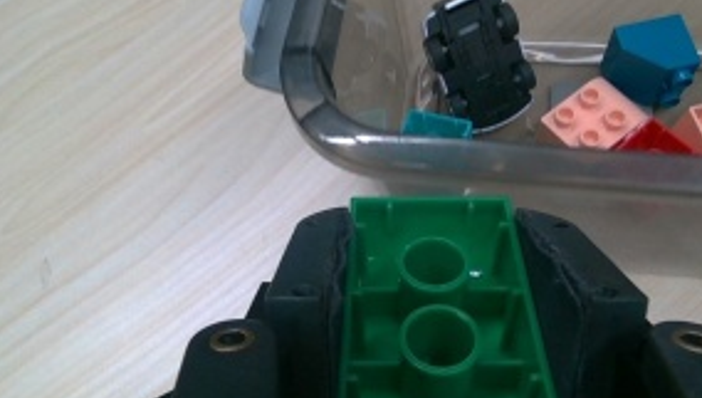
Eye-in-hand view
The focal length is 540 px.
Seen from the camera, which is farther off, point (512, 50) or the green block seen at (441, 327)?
point (512, 50)
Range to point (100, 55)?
347 millimetres
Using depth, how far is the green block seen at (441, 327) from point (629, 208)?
102 millimetres
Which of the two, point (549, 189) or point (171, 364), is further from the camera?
point (171, 364)
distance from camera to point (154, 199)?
297 millimetres
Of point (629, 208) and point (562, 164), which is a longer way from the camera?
point (629, 208)
